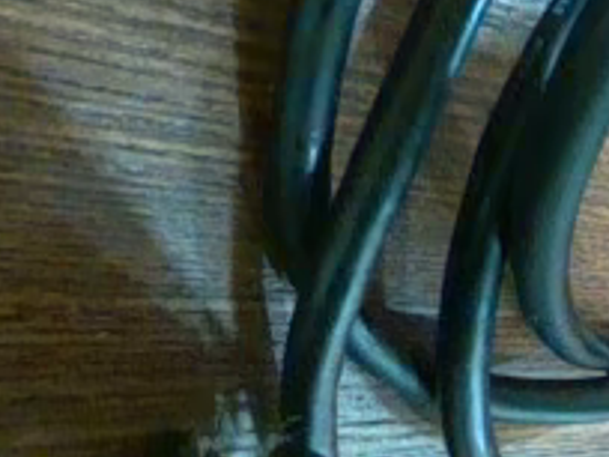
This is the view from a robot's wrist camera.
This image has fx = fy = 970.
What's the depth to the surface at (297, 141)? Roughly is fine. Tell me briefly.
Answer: Around 0.09 m.
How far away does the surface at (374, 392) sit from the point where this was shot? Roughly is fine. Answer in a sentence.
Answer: The surface at (374, 392) sits about 0.11 m away.
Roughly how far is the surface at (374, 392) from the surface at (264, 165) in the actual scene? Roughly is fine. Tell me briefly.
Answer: Estimated: 0.04 m.
